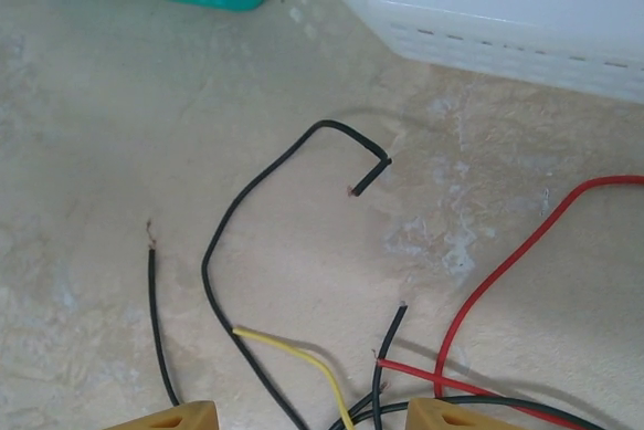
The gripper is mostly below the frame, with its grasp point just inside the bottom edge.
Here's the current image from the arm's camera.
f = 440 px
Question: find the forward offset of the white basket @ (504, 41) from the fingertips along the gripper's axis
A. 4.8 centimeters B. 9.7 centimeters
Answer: B

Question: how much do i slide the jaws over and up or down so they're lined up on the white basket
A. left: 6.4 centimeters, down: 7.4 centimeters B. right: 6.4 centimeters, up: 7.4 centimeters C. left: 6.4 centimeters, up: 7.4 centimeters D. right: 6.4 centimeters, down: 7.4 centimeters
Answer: B

